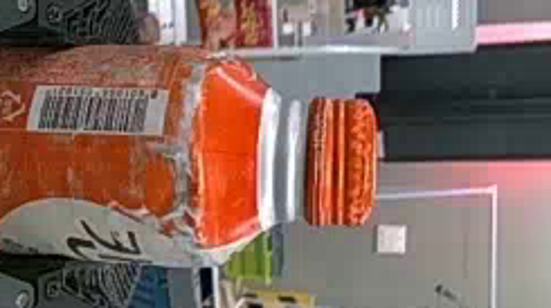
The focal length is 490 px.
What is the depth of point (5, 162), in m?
0.125
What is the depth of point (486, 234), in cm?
211.5
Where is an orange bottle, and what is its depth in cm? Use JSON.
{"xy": [104, 154], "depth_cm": 12.0}
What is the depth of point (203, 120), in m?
0.119
